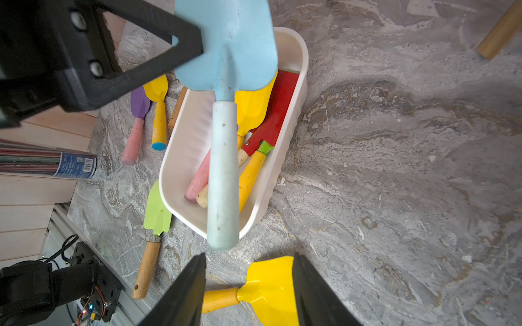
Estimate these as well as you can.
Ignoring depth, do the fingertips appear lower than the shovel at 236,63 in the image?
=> Yes.
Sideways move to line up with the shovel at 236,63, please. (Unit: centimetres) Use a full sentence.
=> The lateral move that lines the hand up with the shovel at 236,63 is 1.1 cm to the left.
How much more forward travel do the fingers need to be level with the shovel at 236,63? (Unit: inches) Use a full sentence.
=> Along the gripper's pointing direction, the shovel at 236,63 lies ahead of the fingertips by 3.1 in.
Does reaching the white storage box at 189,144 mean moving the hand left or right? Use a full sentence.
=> Relative to the end effector, the white storage box at 189,144 falls on the left.
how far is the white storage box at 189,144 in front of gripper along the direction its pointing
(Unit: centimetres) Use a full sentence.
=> The remaining forward travel before the fingers are even with the white storage box at 189,144 is 19.9 cm.
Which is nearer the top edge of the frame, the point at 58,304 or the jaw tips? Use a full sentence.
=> The jaw tips are closer to the top edge than the point at 58,304.
